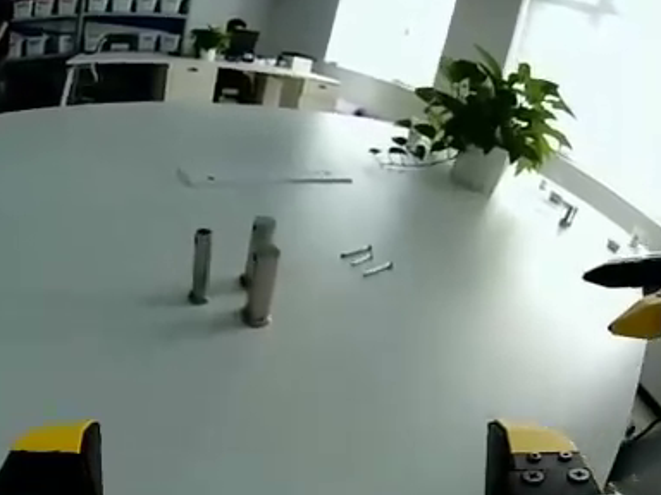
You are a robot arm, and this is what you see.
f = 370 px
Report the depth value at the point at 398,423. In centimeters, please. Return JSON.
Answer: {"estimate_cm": 23.3}
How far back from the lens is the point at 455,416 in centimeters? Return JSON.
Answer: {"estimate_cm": 25.0}
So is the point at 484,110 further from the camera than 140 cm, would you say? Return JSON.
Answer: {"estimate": false}
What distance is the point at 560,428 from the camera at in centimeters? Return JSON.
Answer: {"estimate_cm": 25.9}
